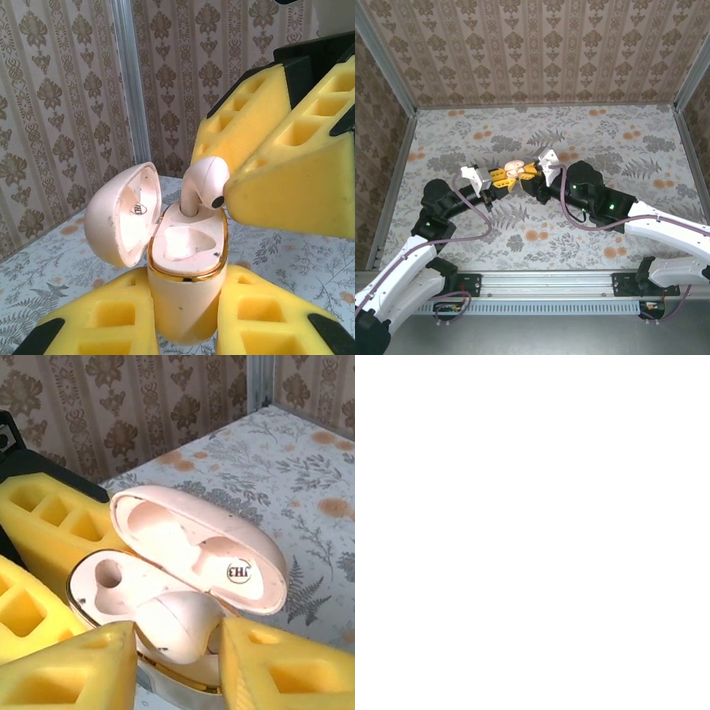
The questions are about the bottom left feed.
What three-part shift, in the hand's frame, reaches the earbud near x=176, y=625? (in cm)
0.1 cm to the left, 1.1 cm up and 0.7 cm back to get there.

